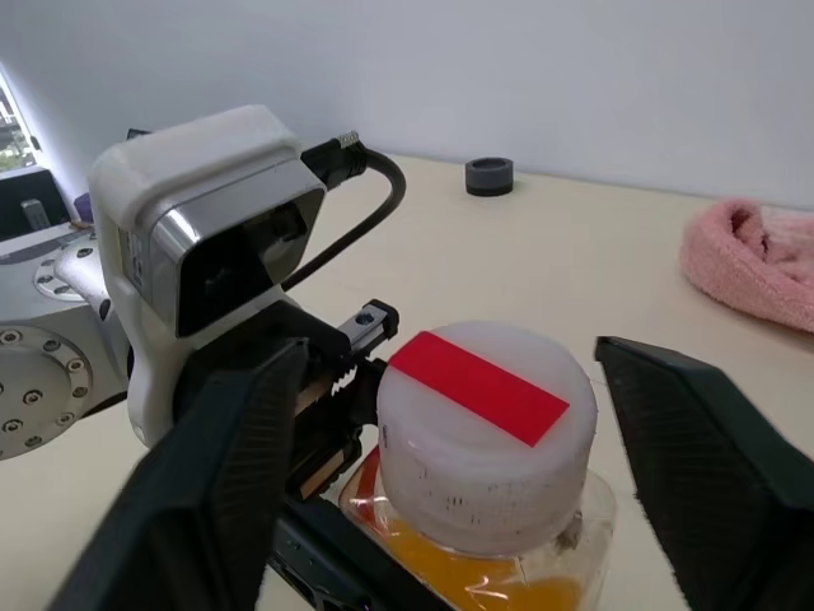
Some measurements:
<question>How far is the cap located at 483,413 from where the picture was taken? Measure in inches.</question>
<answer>Around 3.9 in.</answer>
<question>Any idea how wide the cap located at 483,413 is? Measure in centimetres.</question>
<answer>Maybe 4.3 cm.</answer>
